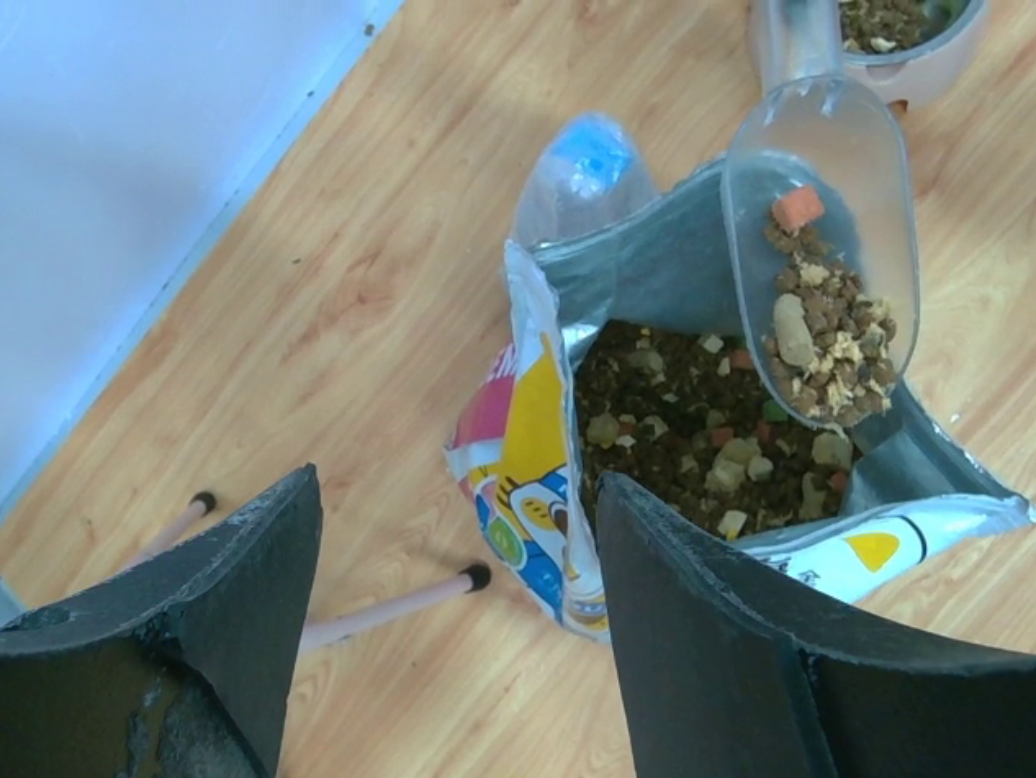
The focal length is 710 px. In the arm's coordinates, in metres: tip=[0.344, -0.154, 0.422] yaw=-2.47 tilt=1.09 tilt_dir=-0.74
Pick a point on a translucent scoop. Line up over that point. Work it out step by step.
Translucent scoop: at (820, 138)
Spot straight below the gripper: (609, 513)
Error right in the image: about 0.100 m
Error up in the image: about 0.126 m
Image right, in the arm's axes = (cos(yaw), sin(yaw)) = (cos(-2.47), sin(-2.47)) = (-0.783, -0.622)
Image up, in the arm's axes = (-sin(yaw), cos(yaw)) = (0.622, -0.783)
Move = error right * image right + error up * image up = 0.100 * (-0.783, -0.622) + 0.126 * (0.622, -0.783) = (0.000, -0.161) m
Target = tip + move = (0.344, -0.154) + (0.000, -0.161) = (0.344, -0.315) m
Length of the move = sqrt(0.000^2 + (-0.161)^2) = 0.161 m
Already lined up (within 0.02 m)? 0.161 >= 0.02, so no
